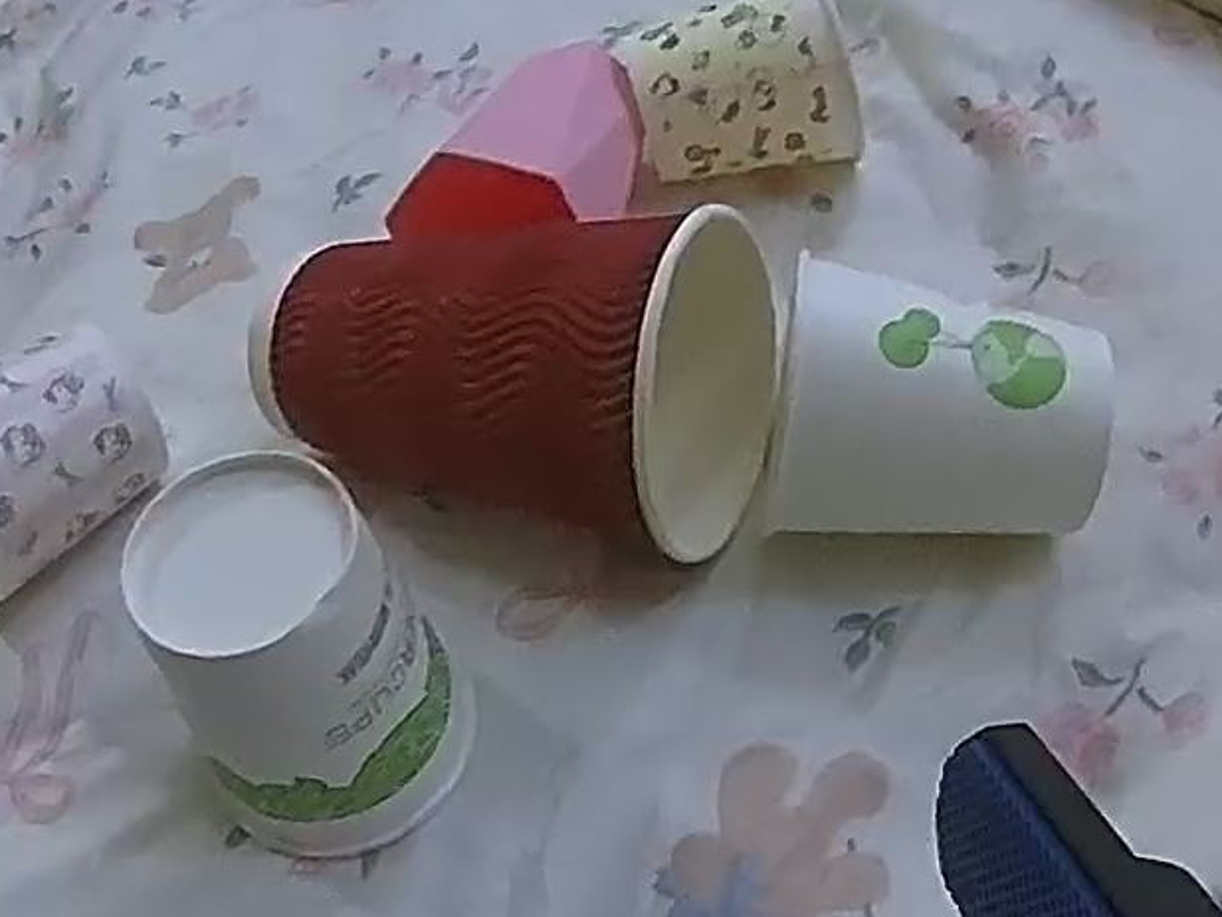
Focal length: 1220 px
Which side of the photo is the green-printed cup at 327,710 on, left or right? Left
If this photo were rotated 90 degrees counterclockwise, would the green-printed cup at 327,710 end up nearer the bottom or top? Bottom
